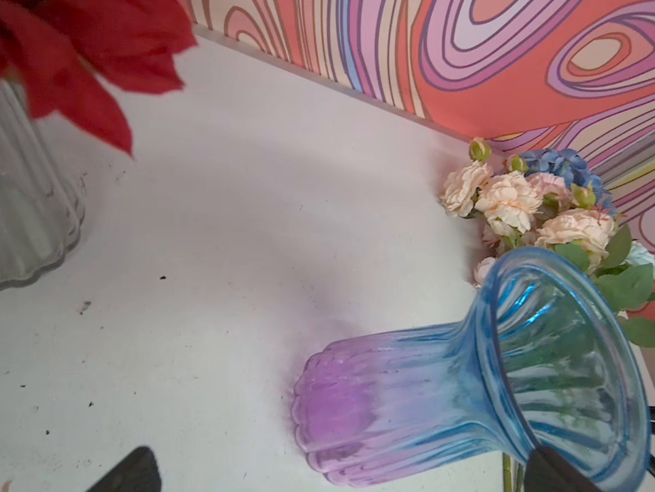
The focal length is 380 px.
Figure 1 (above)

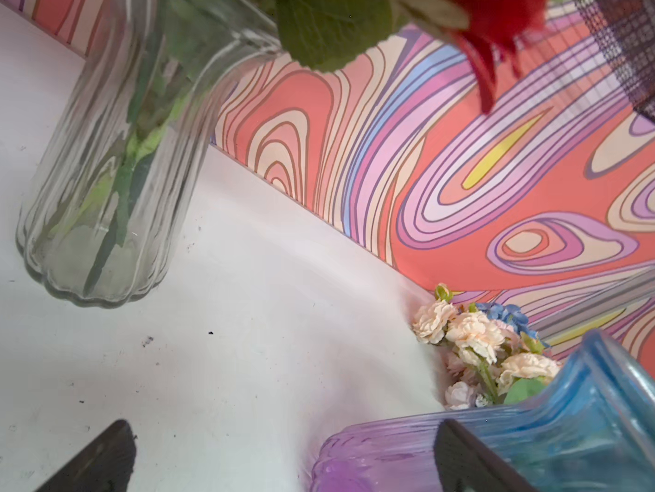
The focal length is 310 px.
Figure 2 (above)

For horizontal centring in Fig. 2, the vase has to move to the right.
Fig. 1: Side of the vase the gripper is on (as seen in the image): left
